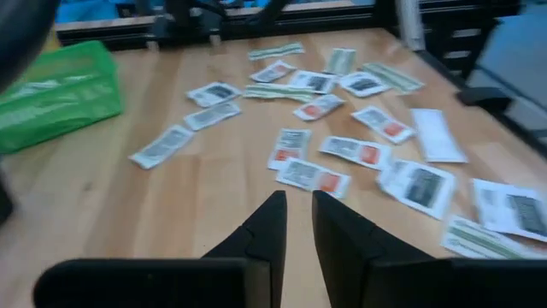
Question: Trimming the picture strip by strip from its bottom, does the green strip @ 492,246 survive longer than the white packet @ 301,174?
A: no B: yes
Answer: A: no

Question: Suppose a pointer is wrongly resting on the white packet @ 301,174 instead of the green strip. To fix it, should it slide right or left in the picture?
A: left B: right
Answer: B: right

Question: Does the green strip come before or after the image centre in a left-to-right scan?
A: before B: after
Answer: B: after

